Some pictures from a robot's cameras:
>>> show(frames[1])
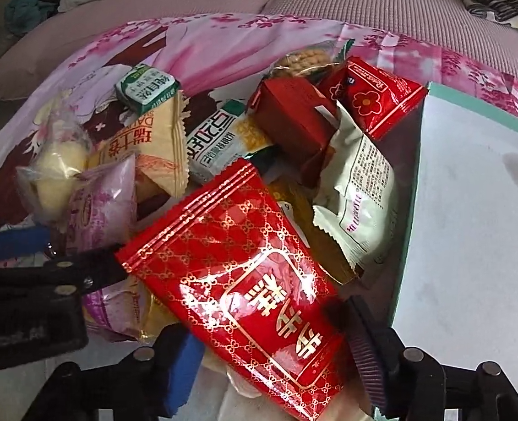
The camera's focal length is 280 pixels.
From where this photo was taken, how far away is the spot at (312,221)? 4.9 in
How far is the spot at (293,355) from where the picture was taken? 4.0 in
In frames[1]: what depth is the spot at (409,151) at 7.0 in
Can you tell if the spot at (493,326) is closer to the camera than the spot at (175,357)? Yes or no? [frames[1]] no
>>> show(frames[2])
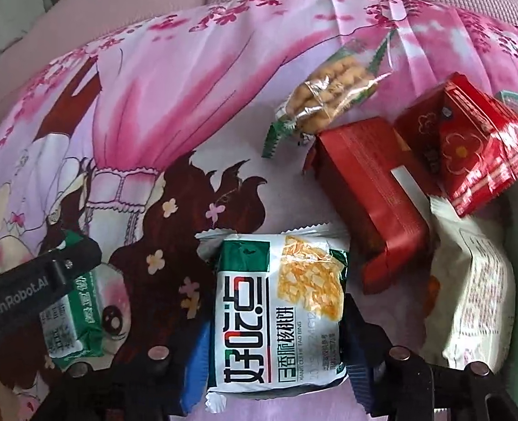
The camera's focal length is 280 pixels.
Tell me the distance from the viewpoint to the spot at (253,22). 8.0 in
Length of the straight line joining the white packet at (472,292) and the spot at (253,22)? 9.5 in
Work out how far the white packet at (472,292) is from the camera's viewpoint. 3.1 in
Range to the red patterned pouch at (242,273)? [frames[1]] 3.7 in
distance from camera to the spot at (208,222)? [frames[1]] 3.6 in
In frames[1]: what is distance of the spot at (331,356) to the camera 4.3 in
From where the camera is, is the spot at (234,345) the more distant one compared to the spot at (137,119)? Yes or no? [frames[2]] no
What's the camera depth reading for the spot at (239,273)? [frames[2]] 3.9 in
